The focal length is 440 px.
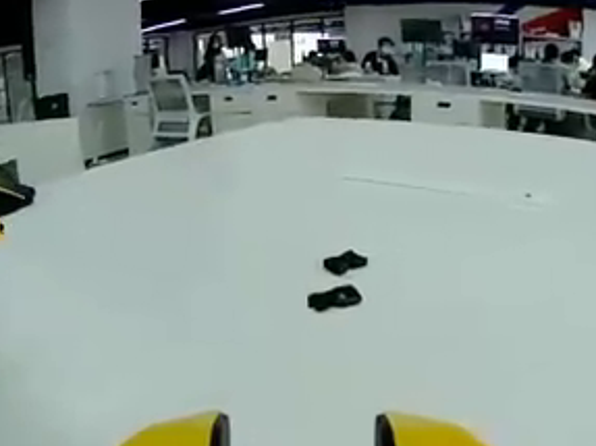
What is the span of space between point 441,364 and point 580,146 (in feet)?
2.588

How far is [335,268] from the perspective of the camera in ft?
1.046

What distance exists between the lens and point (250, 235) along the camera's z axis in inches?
15.67

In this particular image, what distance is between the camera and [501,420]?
6.72 inches

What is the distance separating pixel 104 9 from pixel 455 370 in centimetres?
543.2

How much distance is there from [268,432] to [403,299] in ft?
0.449

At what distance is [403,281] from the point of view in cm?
30.2

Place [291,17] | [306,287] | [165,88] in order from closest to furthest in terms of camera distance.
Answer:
[306,287] → [165,88] → [291,17]

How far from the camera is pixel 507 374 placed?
0.199 metres

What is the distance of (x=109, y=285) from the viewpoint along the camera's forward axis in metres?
0.316

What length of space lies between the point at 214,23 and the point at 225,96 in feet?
9.624

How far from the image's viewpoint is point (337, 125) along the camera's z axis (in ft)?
3.366

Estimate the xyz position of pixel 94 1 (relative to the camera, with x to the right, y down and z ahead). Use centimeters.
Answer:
(-236.7, -258.5, 424.0)

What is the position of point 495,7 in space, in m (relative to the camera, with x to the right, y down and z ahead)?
(2.582, -2.867, 4.877)

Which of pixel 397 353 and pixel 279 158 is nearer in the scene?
pixel 397 353

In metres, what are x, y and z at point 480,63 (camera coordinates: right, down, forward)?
(1.974, -1.749, 4.263)

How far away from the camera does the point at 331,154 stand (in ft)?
2.356

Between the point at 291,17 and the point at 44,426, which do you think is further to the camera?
the point at 291,17

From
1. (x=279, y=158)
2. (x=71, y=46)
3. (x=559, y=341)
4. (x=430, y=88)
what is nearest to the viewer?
(x=559, y=341)

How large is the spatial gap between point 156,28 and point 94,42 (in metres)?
1.407

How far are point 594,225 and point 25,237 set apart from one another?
60.8 cm

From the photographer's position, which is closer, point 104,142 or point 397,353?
point 397,353

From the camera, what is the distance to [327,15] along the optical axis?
523.6 cm
